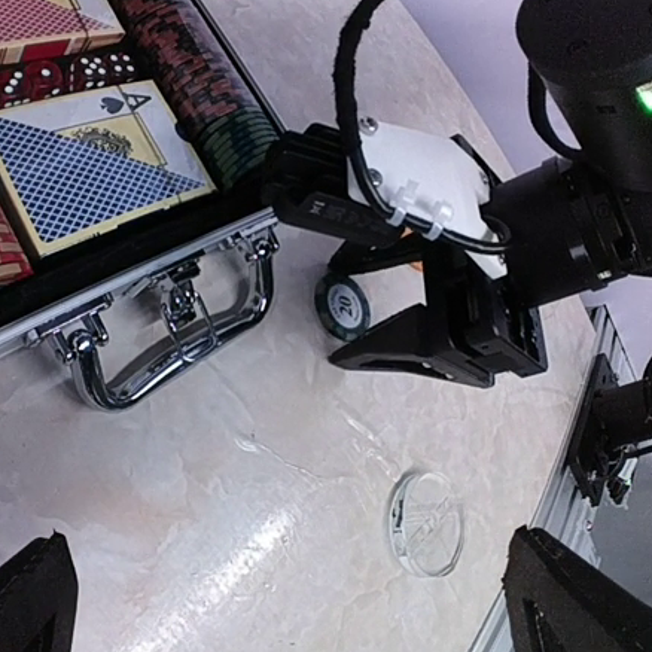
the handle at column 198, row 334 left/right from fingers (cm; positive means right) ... -3.5
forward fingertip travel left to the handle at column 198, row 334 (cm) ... 12.6
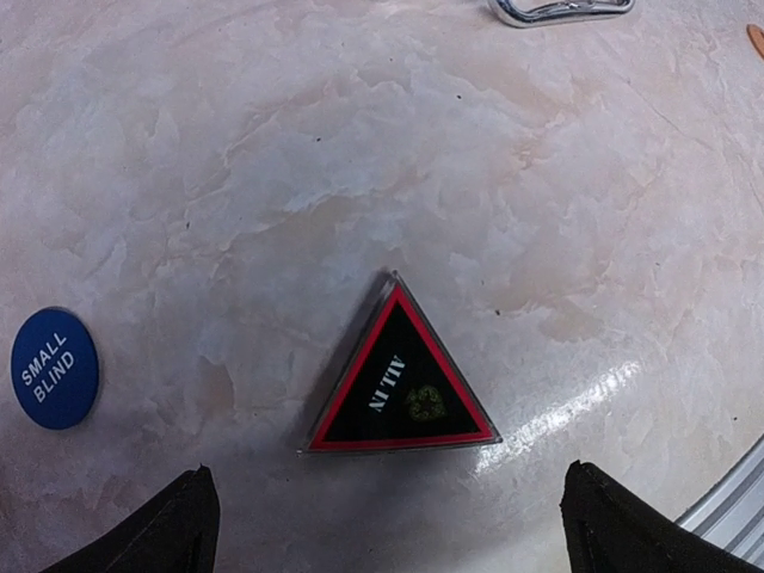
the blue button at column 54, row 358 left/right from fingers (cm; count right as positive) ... -13.1
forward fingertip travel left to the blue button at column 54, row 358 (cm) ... 4.2
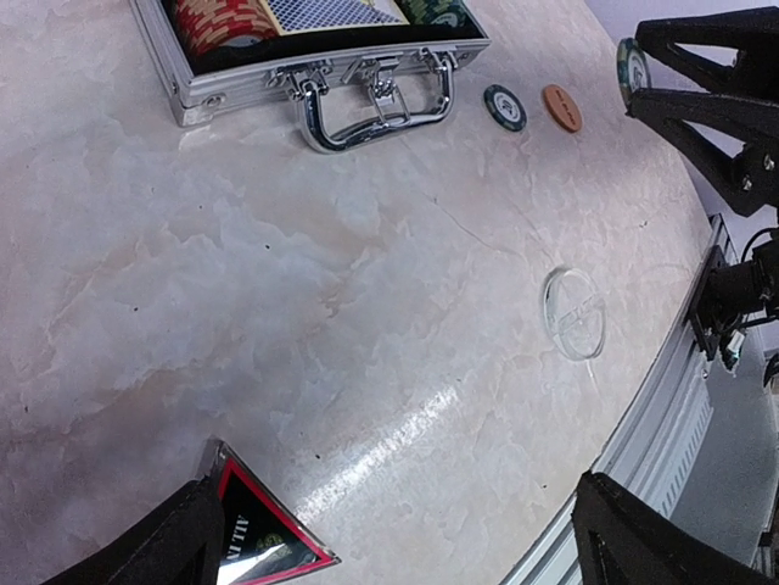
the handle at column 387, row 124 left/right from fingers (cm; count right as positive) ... -0.2
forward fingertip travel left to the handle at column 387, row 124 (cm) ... 16.6
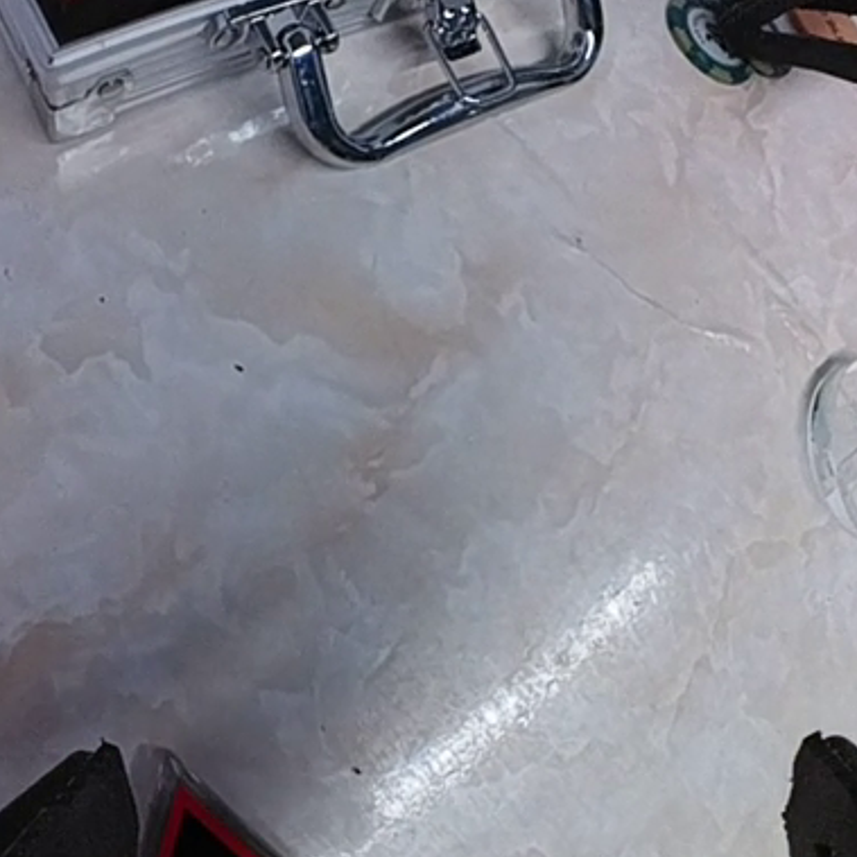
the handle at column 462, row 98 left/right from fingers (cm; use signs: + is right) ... 0.3
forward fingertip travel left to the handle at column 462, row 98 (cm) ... 14.7
